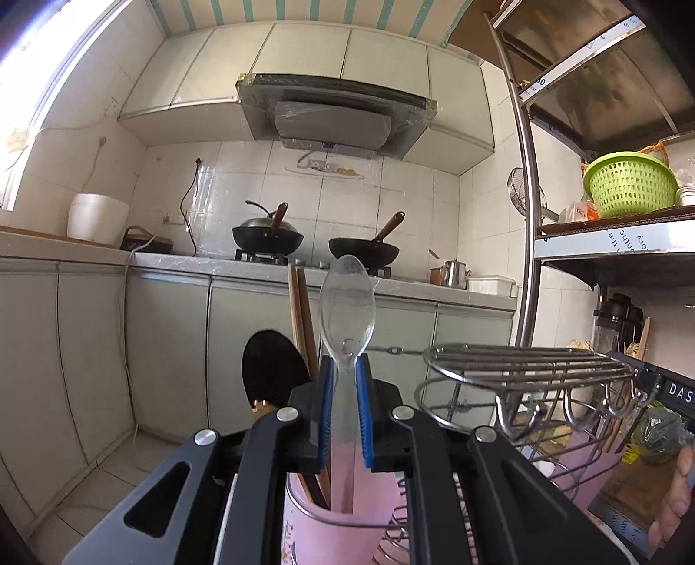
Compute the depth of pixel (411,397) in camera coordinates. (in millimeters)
I'd estimate 919 mm.
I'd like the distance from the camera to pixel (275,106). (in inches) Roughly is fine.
Pixel (275,106) sits about 40 in away.
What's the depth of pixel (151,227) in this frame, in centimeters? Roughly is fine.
It's about 125 cm away.
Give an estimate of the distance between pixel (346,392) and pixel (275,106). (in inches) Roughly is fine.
53 in
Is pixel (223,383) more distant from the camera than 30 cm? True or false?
True
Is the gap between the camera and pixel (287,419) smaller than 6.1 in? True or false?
True
